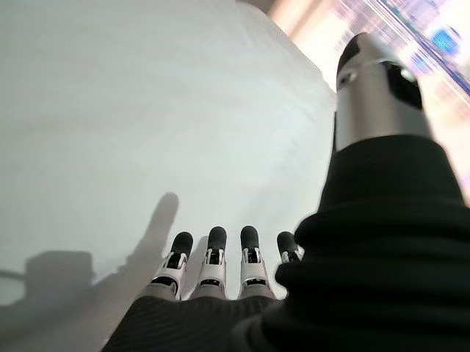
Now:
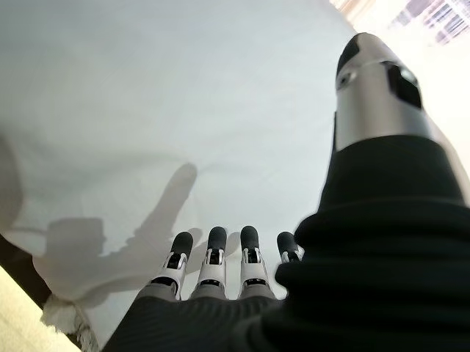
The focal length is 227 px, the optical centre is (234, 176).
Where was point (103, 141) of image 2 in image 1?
out of view
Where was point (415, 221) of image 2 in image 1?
on the gripper
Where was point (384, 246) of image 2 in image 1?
on the gripper
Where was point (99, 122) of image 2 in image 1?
out of view
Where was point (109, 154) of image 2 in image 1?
out of view
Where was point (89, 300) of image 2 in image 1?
out of view
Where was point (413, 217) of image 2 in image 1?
on the gripper
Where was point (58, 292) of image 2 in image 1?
out of view
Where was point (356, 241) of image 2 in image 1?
on the gripper
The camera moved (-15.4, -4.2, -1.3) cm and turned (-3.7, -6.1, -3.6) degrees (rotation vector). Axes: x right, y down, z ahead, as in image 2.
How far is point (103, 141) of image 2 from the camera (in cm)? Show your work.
In image 1: out of view, so can't triangulate
Depth by eye ≈ 17.0 cm
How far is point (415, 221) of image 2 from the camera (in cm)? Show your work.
In image 1: it moves with the camera, so can't triangulate
Depth by eye ≈ 4.6 cm
